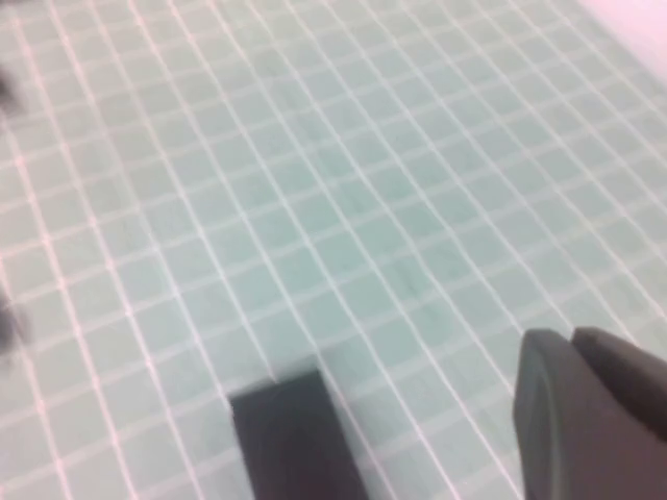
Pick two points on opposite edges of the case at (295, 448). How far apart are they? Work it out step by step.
Physical size ≈ 7.1 cm
Edges: (245, 465), (344, 432)
Apparent size = √((344 − 245)² + (465 − 432)²) = 104 px
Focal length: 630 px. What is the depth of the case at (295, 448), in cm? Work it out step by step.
Depth = focal length × physical size / apparent size = 630 × 7.1 / 104 = 43.0 cm
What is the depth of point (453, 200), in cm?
59.9
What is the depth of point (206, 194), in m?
0.593
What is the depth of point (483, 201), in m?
0.600
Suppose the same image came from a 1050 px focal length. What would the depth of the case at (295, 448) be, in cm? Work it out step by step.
Depth = focal length × physical size / apparent size = 1050 × 7.1 / 104 = 71.7 cm
